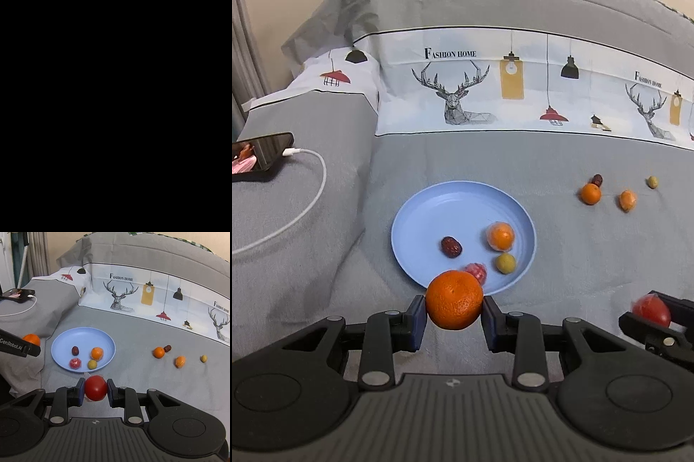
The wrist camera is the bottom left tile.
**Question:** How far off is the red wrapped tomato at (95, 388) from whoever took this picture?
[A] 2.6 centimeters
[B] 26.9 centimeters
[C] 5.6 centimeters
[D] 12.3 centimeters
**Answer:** [D]

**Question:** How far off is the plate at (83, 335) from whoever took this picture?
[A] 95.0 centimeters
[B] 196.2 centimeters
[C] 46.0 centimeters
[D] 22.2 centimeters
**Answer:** [C]

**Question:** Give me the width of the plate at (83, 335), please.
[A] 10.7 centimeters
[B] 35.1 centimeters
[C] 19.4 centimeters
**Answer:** [C]

